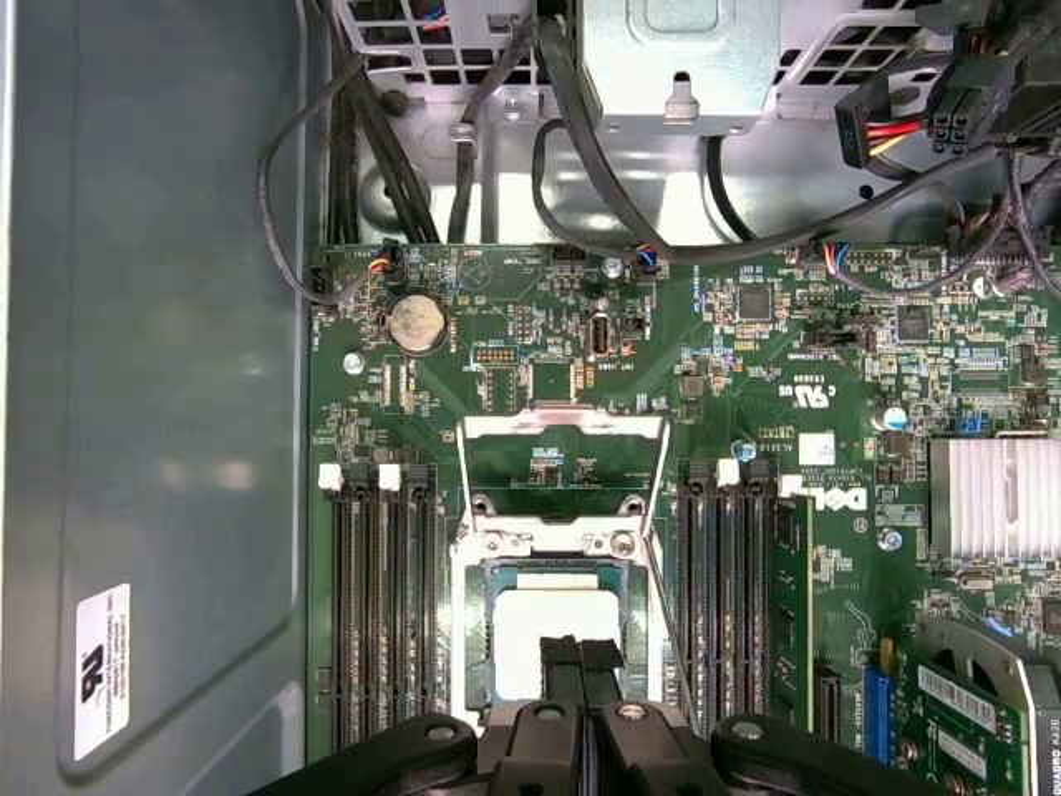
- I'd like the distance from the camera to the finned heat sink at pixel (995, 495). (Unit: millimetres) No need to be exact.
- 227 millimetres
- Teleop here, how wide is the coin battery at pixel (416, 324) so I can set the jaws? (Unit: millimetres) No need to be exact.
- 21 millimetres
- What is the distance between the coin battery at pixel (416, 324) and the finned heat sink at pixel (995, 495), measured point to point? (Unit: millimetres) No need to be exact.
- 212 millimetres
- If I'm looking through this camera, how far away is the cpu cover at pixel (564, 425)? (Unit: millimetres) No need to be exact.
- 236 millimetres
